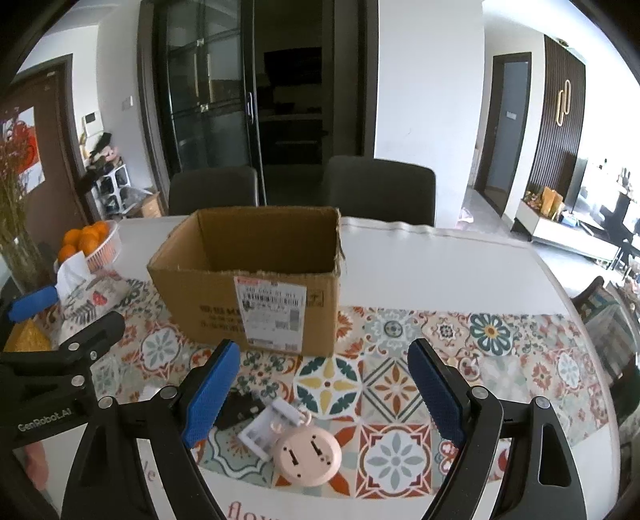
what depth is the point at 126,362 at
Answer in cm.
30.4 centimetres.
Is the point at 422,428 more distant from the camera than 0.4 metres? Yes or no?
No.
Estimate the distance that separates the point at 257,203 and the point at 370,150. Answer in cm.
87.6 centimetres.
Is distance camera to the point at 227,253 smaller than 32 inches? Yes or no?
Yes.
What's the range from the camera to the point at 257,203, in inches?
27.4 inches.
